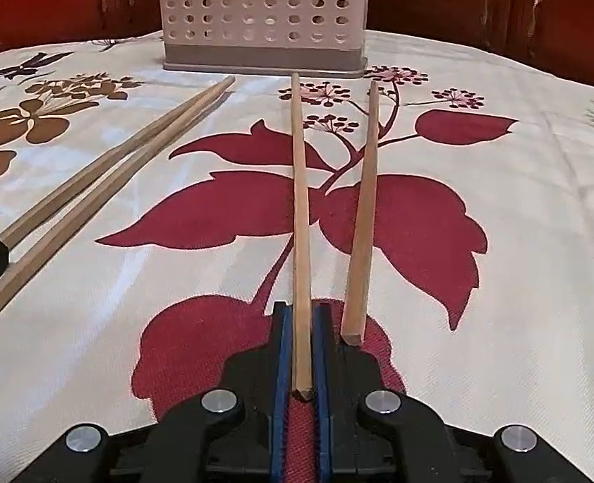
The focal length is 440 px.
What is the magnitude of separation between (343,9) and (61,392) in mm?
314

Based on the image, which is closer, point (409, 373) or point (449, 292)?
point (409, 373)

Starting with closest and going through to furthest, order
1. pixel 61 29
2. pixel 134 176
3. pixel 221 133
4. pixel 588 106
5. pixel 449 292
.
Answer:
pixel 449 292 → pixel 134 176 → pixel 221 133 → pixel 588 106 → pixel 61 29

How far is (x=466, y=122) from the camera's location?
0.868 ft

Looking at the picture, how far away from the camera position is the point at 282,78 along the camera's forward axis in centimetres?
33.2

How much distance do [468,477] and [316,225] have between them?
4.89 inches

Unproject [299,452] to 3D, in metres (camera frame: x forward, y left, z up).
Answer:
(0.102, 0.000, -0.054)

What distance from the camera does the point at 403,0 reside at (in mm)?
704

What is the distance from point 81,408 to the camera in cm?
10.8

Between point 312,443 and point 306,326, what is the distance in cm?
3.7

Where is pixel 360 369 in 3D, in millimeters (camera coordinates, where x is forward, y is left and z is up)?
(96, -14, -29)

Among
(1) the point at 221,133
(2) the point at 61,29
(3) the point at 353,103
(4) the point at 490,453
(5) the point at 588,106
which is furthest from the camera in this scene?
(2) the point at 61,29

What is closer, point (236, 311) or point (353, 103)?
point (236, 311)

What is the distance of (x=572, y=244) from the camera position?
0.538 feet

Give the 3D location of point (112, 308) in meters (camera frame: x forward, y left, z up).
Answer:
(0.141, 0.064, -0.024)

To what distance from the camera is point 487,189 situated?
0.651 feet

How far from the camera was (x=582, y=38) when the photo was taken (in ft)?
1.64

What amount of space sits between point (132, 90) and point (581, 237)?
0.33m

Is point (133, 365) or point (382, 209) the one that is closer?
point (133, 365)

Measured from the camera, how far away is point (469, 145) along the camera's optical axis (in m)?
0.24

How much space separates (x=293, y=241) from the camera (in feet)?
0.56

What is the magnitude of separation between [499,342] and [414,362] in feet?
0.10

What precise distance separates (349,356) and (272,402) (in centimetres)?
2.3
